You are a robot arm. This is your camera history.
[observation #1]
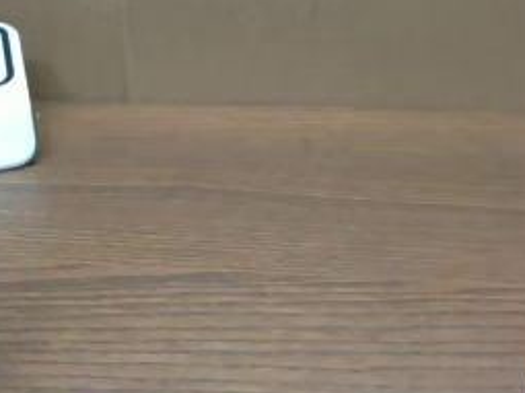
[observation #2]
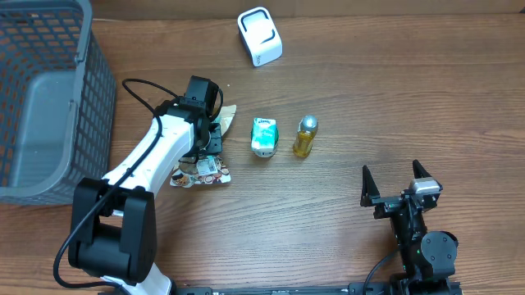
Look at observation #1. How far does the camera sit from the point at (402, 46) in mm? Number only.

598

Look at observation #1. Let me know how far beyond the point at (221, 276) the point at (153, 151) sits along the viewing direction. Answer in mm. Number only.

139

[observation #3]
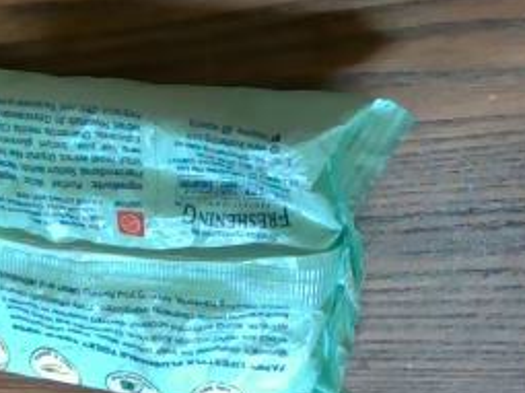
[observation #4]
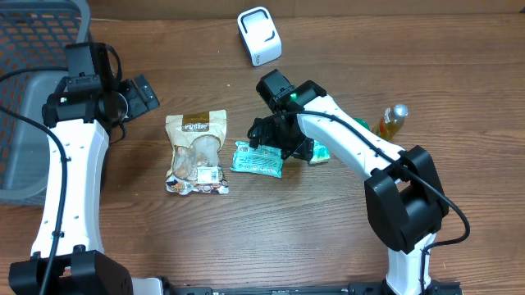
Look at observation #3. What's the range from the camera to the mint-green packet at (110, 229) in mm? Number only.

130

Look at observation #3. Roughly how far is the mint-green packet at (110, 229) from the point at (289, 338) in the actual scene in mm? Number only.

42

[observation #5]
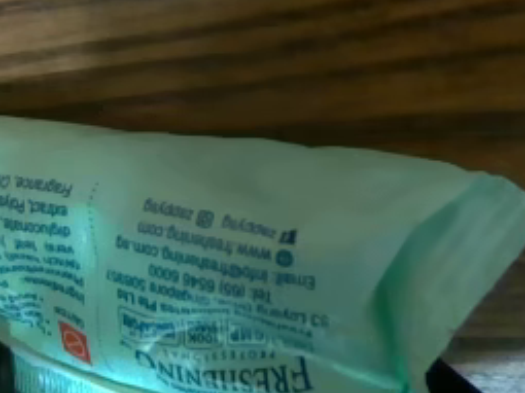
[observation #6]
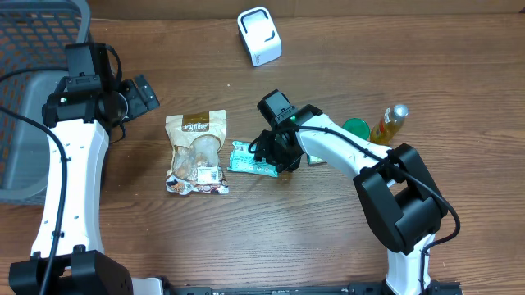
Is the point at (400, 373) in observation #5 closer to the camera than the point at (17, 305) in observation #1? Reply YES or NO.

YES

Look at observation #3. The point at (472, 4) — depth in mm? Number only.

123

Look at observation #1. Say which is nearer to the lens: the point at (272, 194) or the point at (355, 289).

point at (355, 289)

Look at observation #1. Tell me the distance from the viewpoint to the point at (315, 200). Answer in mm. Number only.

488

